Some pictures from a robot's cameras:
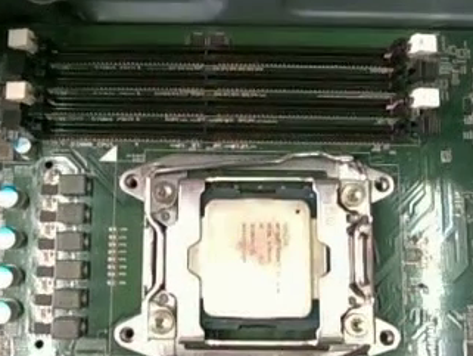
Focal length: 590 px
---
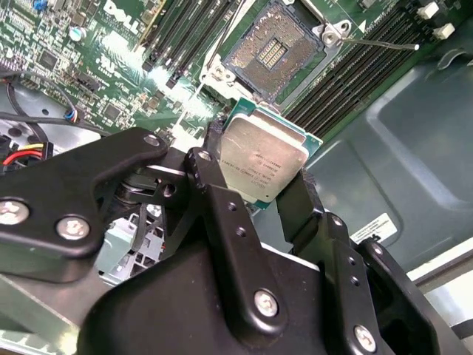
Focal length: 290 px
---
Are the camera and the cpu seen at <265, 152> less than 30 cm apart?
Yes

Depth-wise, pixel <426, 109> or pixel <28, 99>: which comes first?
pixel <426, 109>

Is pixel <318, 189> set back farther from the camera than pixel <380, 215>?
Yes

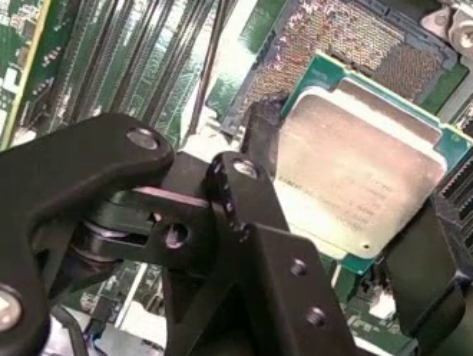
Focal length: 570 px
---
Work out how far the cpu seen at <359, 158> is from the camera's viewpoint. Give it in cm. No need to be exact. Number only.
14

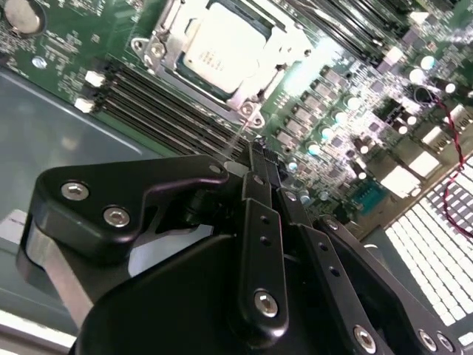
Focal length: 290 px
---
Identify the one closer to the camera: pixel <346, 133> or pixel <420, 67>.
pixel <420, 67>

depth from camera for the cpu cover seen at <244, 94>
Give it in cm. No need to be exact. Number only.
19

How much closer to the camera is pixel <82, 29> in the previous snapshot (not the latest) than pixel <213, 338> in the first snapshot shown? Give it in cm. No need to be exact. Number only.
4

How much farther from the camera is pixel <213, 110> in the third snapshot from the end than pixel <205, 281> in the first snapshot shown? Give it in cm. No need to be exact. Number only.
4

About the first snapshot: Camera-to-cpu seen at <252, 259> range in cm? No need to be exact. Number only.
21

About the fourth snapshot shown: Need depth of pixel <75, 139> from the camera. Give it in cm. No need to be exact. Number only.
21

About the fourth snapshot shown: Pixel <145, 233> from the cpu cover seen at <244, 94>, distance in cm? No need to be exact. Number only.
13

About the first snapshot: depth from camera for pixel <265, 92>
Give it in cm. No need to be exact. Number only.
23

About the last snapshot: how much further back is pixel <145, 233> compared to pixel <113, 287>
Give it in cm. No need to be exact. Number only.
3

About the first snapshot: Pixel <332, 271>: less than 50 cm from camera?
Yes

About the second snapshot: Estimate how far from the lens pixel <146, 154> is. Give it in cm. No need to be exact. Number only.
10

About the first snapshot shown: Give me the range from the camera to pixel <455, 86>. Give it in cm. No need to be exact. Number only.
23

